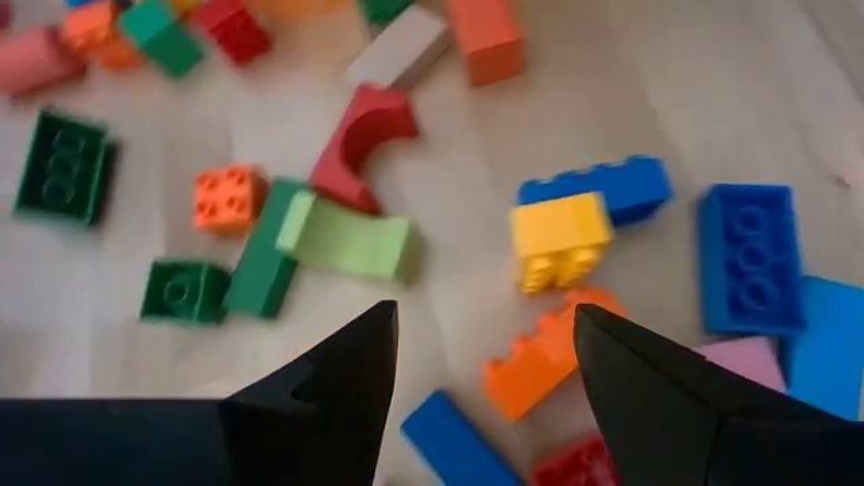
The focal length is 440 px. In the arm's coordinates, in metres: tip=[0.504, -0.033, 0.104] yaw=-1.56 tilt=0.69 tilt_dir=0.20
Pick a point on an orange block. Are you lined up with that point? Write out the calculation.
Orange block: at (536, 367)
Going straight down, the gripper lands at: (492, 358)
Offset right in the image ~ 0.018 m
Offset up in the image ~ -0.006 m
Image right, in the arm's axes = (cos(yaw), sin(yaw)) = (cos(-1.56), sin(-1.56)) = (0.011, -1.000)
Image up, in the arm's axes = (-sin(yaw), cos(yaw)) = (1.000, 0.011)
Move = offset right * image right + offset up * image up = 0.018 * (0.011, -1.000) + (-0.006) * (1.000, 0.011) = (-0.006, -0.018) m
Target = tip + move = (0.504, -0.033) + (-0.006, -0.018) = (0.498, -0.051) m
Distance to move = sqrt((-0.006)**2 + (-0.018)**2) = 0.019 m
Lined up (within 0.02 m)? 0.019 < 0.02, so yes
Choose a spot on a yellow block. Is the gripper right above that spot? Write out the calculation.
Yellow block: at (560, 242)
Going straight down, the gripper lands at: (492, 358)
Offset right in the image ~ 0.028 m
Offset up in the image ~ 0.035 m
Image right, in the arm's axes = (cos(yaw), sin(yaw)) = (cos(-1.56), sin(-1.56)) = (0.011, -1.000)
Image up, in the arm's axes = (-sin(yaw), cos(yaw)) = (1.000, 0.011)
Move = offset right * image right + offset up * image up = 0.028 * (0.011, -1.000) + 0.035 * (1.000, 0.011) = (0.035, -0.028) m
Target = tip + move = (0.504, -0.033) + (0.035, -0.028) = (0.539, -0.061) m
Distance to move = sqrt(0.035**2 + (-0.028)**2) = 0.045 m
Lined up (within 0.02 m)? 0.045 >= 0.02, so no
